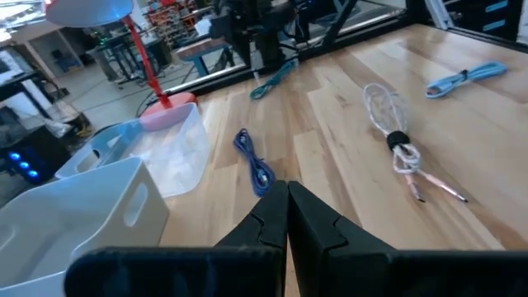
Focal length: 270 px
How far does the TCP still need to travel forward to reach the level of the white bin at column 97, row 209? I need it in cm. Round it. Looks like 22 centimeters.
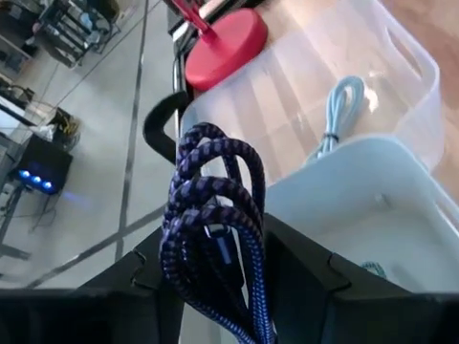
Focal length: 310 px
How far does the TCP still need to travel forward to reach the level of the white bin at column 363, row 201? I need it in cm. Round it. Looks like 10 centimeters.
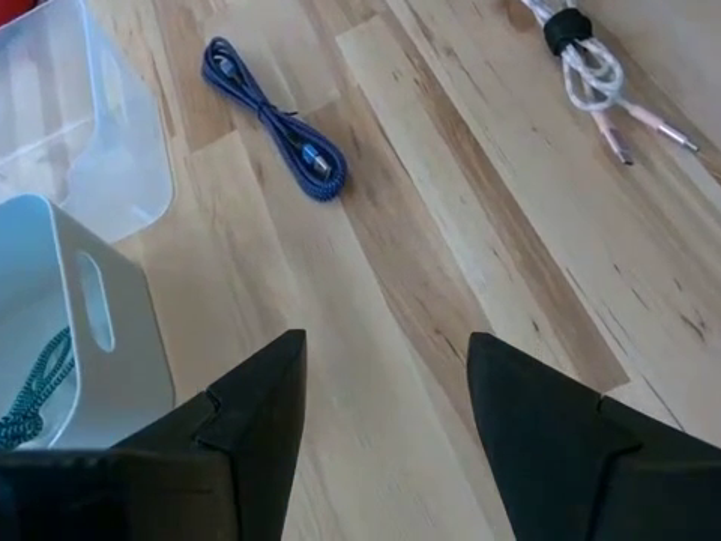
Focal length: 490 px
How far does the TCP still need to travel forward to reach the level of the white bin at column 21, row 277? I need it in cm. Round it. Looks like 19 centimeters.
